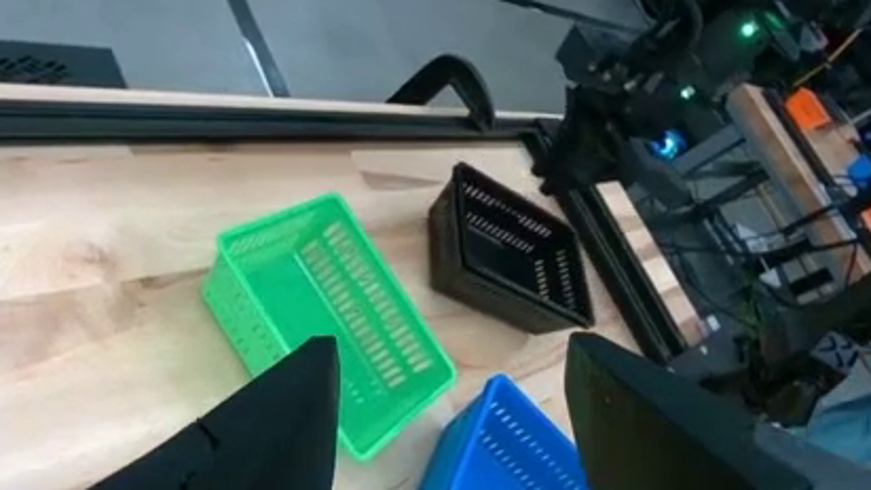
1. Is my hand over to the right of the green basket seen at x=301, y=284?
yes
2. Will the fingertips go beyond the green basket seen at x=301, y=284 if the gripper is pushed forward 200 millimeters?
no
